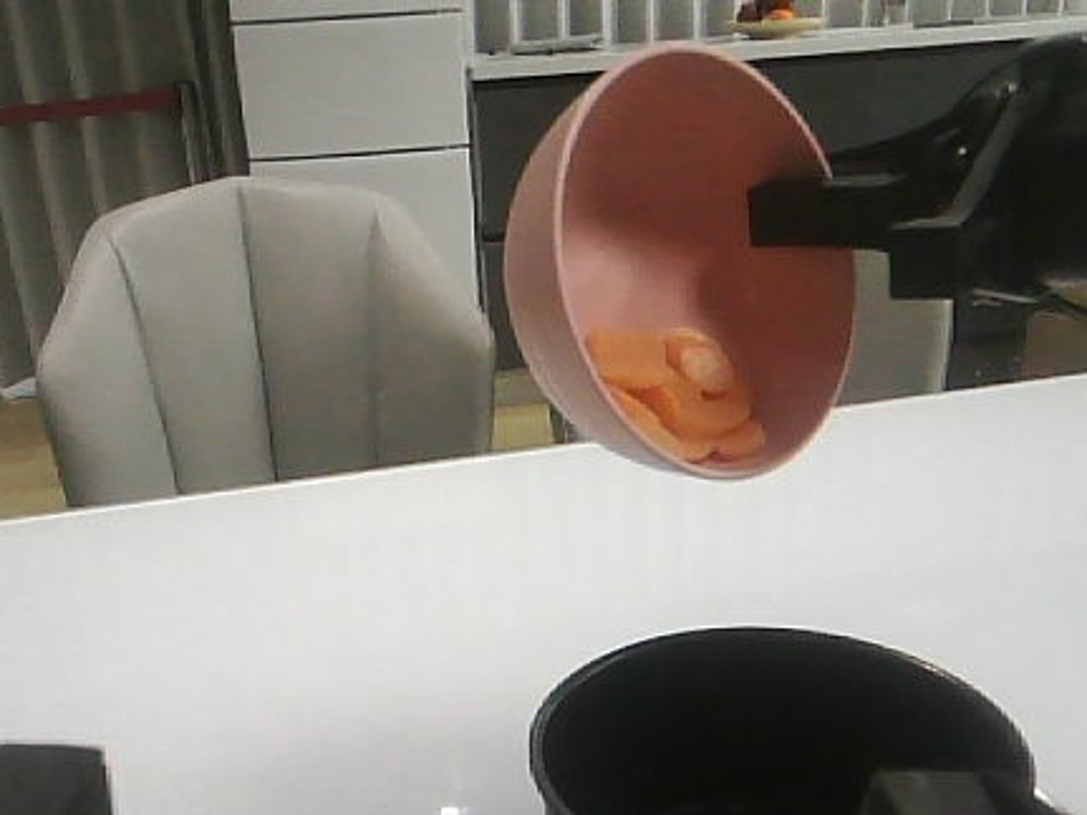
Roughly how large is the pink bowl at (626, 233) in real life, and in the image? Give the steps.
Real size ≈ 13.0 cm
Edge pixels: (643, 463), (725, 55)
Size in pixels = sqrt((725 - 643)^2 + (463 - 55)^2) = 416 px
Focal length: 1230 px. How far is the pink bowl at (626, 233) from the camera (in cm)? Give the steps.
Depth = focal length * real size / size in pixels = 1230 * 13.0 / 416 = 38.4 cm
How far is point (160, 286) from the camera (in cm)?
136.4
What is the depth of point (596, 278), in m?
0.42
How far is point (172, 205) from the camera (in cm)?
138.7
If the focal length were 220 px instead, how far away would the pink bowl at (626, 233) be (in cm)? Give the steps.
Depth = focal length * real size / size in pixels = 220 * 13.0 / 416 = 6.9 cm
